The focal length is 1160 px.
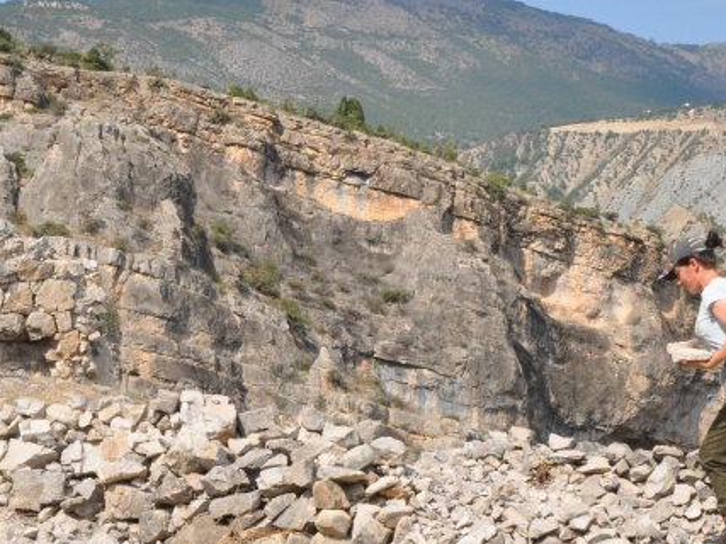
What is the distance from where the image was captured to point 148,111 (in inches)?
1319

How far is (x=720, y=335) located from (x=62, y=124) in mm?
26728

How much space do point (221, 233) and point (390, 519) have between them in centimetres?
2599

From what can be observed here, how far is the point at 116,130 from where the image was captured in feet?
99.9

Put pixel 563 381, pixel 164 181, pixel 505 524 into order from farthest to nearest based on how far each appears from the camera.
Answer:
pixel 563 381 > pixel 164 181 > pixel 505 524

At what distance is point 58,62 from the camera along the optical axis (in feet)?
116

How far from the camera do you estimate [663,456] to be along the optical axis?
626 centimetres

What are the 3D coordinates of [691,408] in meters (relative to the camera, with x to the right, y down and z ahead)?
(10.96, 4.60, 39.54)

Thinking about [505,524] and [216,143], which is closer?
[505,524]

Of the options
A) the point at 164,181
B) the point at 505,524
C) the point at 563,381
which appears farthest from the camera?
the point at 563,381

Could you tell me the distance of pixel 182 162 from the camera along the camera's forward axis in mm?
32852

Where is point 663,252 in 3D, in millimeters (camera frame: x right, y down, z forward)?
(10692, -672, 42329)

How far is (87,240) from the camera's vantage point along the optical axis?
1052 inches

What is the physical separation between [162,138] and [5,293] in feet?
65.2

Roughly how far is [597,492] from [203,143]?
2860 centimetres

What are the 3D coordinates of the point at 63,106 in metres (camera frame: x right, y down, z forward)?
(-8.49, -4.71, 32.69)

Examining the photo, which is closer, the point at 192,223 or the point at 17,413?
the point at 17,413

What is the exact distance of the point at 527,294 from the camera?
1478 inches

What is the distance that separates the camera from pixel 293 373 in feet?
90.2

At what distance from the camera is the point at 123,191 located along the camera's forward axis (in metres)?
28.8

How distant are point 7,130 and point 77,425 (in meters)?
25.2

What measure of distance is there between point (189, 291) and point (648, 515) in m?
21.0
